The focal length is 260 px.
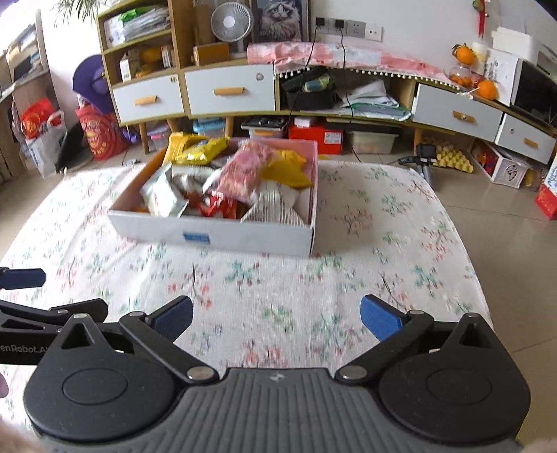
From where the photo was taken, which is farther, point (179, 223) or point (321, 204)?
point (321, 204)

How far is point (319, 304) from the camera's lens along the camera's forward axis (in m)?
0.24

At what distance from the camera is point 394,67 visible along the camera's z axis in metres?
0.75

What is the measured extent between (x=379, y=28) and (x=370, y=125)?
0.51 metres

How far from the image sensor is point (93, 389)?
0.131 ft

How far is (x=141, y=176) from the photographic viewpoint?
33.1cm

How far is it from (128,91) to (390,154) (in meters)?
1.22

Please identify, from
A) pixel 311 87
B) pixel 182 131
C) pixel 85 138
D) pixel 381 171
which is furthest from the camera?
pixel 85 138

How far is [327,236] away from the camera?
0.30 meters

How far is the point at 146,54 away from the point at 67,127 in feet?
2.65

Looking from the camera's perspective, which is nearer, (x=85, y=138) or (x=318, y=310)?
(x=318, y=310)

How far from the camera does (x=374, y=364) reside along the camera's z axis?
5.8 cm

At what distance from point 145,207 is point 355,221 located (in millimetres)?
280

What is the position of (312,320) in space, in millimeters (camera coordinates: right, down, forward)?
(33, 74, 224)

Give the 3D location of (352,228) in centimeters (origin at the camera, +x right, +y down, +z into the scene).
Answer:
(9.1, -1.0, 30.4)

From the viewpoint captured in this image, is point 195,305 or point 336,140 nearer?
point 195,305

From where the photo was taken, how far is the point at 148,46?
2.849 ft

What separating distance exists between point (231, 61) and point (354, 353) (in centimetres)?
101.2

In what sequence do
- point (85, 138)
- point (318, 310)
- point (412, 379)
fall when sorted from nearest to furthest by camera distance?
point (412, 379) < point (318, 310) < point (85, 138)

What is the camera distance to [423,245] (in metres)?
0.28

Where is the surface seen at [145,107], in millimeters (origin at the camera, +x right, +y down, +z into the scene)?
(-582, -575, 943)

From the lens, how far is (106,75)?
0.81 m

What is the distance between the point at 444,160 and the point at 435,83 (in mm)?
394
